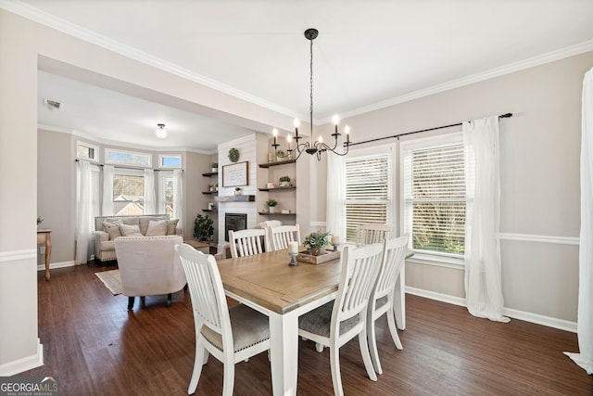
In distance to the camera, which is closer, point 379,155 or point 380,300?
point 380,300

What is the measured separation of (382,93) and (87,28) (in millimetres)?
3238

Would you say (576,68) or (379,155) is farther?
(379,155)

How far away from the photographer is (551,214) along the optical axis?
2590 mm

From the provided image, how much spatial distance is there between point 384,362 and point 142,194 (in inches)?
273

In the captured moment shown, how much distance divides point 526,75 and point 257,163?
4360 mm

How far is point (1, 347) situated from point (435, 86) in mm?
4910

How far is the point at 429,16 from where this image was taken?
2.03m

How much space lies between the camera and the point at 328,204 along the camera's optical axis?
168 inches

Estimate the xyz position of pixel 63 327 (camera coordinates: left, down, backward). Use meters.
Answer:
(2.40, 1.34, -2.59)

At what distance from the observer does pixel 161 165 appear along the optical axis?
707cm

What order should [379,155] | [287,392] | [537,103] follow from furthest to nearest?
1. [379,155]
2. [537,103]
3. [287,392]

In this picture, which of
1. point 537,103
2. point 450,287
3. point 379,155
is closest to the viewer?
point 537,103

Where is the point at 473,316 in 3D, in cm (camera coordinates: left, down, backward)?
(-199, 133, -283)

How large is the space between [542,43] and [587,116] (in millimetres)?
940

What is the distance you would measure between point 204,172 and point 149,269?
4953 millimetres

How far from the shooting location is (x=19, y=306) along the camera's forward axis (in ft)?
6.28

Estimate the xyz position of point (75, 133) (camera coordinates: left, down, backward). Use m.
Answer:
(4.59, -1.35, -5.21)

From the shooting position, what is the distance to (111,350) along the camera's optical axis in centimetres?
222

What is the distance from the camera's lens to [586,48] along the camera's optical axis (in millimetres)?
2414

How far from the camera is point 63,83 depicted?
323cm

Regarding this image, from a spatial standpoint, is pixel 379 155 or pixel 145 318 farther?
pixel 379 155

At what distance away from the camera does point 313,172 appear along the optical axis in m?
4.52
